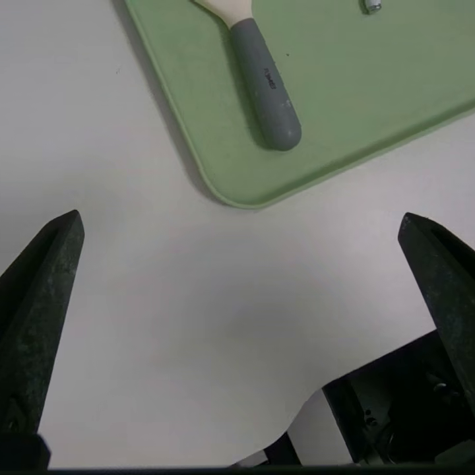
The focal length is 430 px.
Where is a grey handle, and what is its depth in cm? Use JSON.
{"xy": [262, 78], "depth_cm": 26.5}
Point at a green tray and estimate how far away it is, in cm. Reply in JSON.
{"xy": [391, 71], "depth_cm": 29.5}
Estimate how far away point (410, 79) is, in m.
0.298
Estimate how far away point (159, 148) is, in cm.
28.3
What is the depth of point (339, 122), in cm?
29.4
